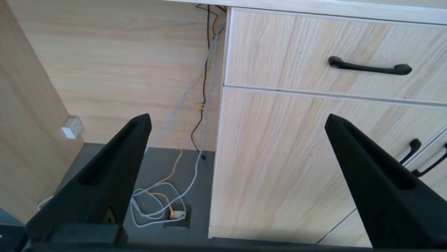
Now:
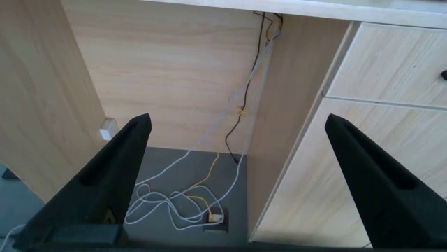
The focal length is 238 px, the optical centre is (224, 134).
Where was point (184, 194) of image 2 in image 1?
[147, 191]
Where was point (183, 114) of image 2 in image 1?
[145, 111]
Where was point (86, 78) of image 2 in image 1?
[41, 74]
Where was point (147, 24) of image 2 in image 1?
[96, 19]
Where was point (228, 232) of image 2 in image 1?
[189, 229]
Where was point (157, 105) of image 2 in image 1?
[119, 102]
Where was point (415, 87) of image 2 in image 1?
[308, 74]
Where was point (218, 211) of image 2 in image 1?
[181, 207]
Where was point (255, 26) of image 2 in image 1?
[202, 21]
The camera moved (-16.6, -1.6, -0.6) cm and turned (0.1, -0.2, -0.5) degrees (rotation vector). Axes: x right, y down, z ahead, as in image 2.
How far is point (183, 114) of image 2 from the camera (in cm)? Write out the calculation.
Match in image 1: (145, 111)
Lens distortion: small
With the camera's turn undone = (145, 111) rotated by (-0.1, 0.2, 0.5) degrees = (146, 111)
Shift in x = 146 − 183 = -37 px
Pixels from centre = 146 − 224 = -78 px
Depth = (focal length × move right − pixels from centre × move ahead) / shift = (238 × (-16.6) − (-78) × (-0.6)) / (-37) = (-3950.8 − 46.8) / (-37) = -3997.6 / (-37) = 108.0 cm
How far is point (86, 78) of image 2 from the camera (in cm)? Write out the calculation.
Match in image 1: (41, 74)
Lens distortion: small
With the camera's turn undone = (41, 74) rotated by (-0.1, 0.2, 0.5) degrees = (43, 73)
Shift in x = 43 − 86 = -43 px
Pixels from centre = 43 − 224 = -181 px
Depth = (focal length × move right − pixels from centre × move ahead) / shift = (238 × (-16.6) − (-181) × (-0.6)) / (-43) = (-3950.8 − 108.6) / (-43) = -4059.4 / (-43) = 94.4 cm
